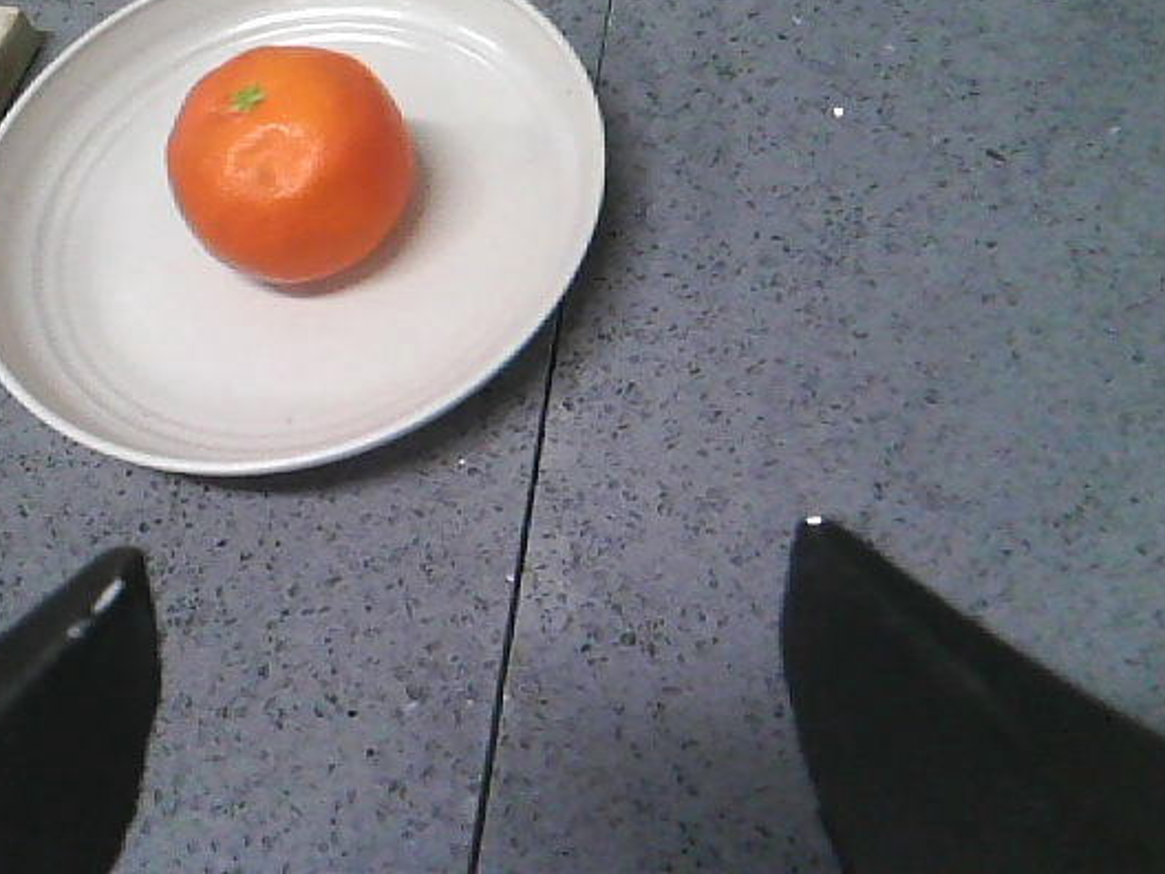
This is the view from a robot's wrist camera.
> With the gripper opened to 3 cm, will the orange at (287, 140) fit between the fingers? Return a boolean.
False
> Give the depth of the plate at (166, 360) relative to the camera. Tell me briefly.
The plate at (166, 360) lies at roughly 32.3 cm from the camera.
